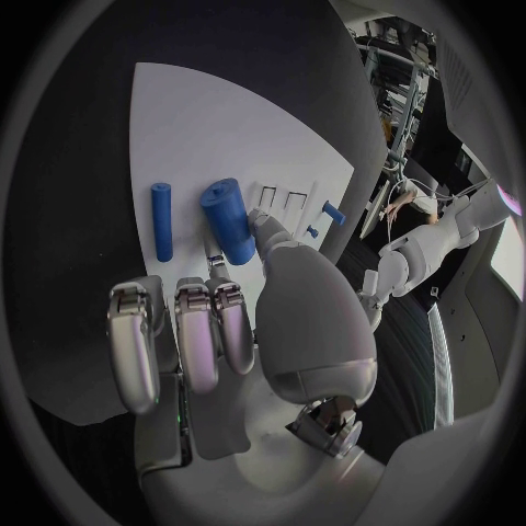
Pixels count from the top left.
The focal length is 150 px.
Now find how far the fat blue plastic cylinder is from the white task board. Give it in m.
0.064 meters
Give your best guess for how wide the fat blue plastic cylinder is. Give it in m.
0.033 meters
